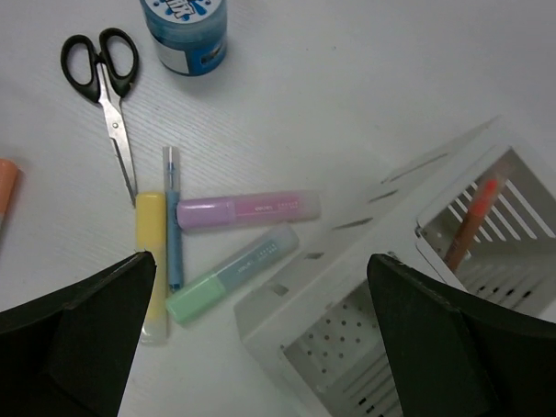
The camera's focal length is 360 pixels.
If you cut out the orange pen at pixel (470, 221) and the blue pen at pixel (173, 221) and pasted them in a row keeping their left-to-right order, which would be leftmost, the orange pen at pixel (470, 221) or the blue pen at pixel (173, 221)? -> the blue pen
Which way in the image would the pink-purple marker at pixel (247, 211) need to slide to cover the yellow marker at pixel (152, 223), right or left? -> left
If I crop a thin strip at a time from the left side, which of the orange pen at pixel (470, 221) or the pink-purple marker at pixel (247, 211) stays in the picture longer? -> the orange pen
